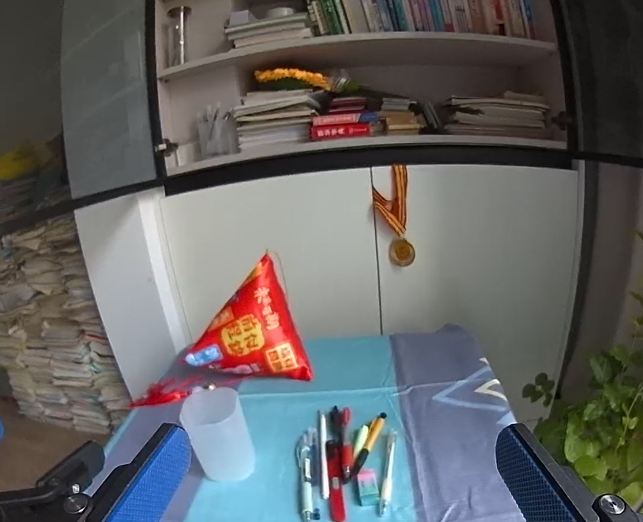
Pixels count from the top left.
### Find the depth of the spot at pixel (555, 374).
approx. 878 millimetres

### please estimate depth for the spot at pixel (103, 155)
approx. 766 millimetres

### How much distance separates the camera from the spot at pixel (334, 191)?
approx. 811 millimetres

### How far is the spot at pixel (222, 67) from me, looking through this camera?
approx. 827 millimetres

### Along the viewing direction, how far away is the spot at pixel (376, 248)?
approx. 837 millimetres

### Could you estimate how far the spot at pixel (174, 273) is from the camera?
approx. 910 millimetres

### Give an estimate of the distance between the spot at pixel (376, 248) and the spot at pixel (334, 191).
approx. 164 millimetres

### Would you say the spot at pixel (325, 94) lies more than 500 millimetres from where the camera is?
yes

